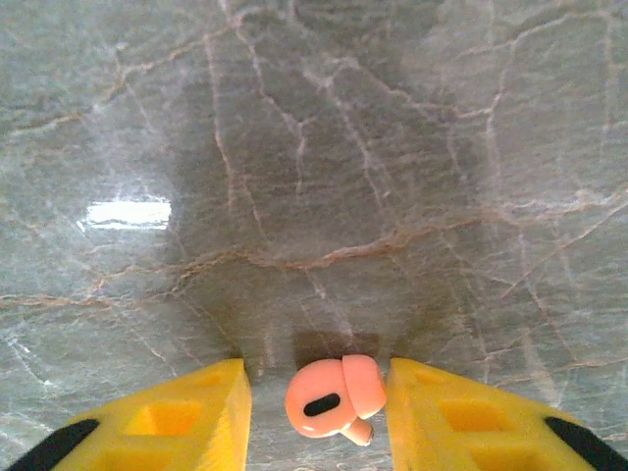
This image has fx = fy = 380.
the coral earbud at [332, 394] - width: 2.1 cm
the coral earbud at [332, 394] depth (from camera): 8.1 cm
